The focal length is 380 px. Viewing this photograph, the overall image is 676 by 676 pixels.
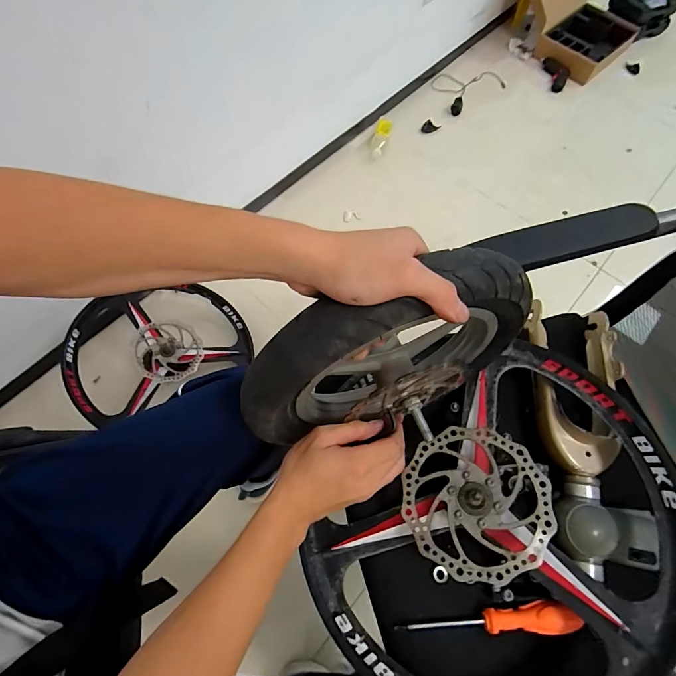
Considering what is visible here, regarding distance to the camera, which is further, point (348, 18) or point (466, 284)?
point (348, 18)

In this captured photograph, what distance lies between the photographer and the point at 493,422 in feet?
1.548

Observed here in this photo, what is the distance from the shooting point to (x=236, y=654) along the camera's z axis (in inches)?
10.78

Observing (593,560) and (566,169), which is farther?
(566,169)

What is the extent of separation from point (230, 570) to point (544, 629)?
349 millimetres

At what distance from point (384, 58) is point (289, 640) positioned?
178.0 cm

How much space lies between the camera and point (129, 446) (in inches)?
16.41

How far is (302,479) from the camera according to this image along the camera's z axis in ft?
1.129

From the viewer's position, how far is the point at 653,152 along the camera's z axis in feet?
4.649

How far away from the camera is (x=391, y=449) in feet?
1.140

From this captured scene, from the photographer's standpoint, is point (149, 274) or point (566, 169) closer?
point (149, 274)

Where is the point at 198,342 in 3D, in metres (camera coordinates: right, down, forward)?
(-0.336, 0.010, 0.915)

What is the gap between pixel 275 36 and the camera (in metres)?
0.952

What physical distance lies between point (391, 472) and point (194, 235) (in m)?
0.272

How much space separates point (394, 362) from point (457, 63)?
1731mm

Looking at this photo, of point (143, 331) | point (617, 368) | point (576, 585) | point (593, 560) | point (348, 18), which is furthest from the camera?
point (348, 18)

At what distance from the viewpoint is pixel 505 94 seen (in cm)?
150.3

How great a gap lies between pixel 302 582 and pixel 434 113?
1659mm

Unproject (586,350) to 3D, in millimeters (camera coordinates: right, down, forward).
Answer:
(365, 19, 559)

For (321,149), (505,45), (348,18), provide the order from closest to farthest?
(348,18) < (321,149) < (505,45)

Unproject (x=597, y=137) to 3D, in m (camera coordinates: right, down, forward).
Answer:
(0.977, -0.755, 1.435)

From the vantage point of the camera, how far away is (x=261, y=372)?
0.300 meters

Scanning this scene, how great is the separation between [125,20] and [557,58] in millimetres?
1658
